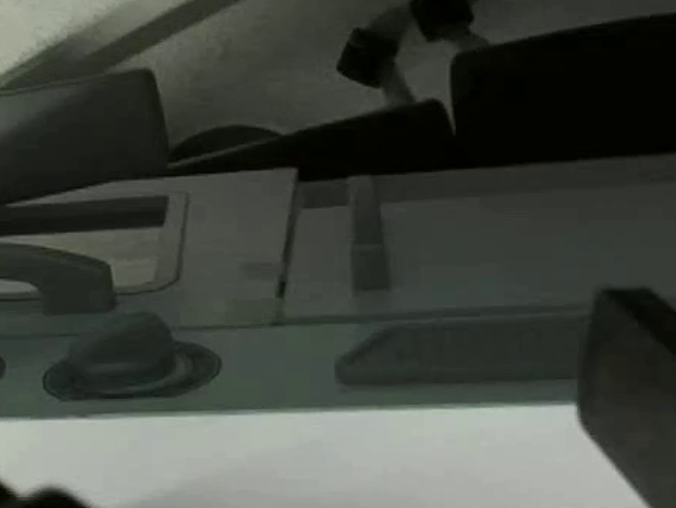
Q: If I'm looking through this camera, how far away is pixel (x=79, y=388), in mm? Roughly is fine.
A: About 336 mm
Q: If I'm looking through this camera, how far away is pixel (x=40, y=447), in mm? Roughly is fine.
A: About 320 mm
Q: If I'm looking through this camera, how far away is pixel (x=540, y=256), in mm? Roughly is fine.
A: About 461 mm
Q: If I'm looking through this camera, how far away is pixel (x=625, y=464), in mm? Roughly is fine.
A: About 164 mm
Q: If I'm looking through this camera, how far away is pixel (x=224, y=493), in mm? Roughly is fine.
A: About 322 mm
Q: If I'm looking through this camera, how far away is pixel (x=96, y=241), in mm? Roughly is fine.
A: About 517 mm
Q: Let me know the depth of pixel (x=427, y=370). Use mm. Roughly is fine.
A: About 341 mm
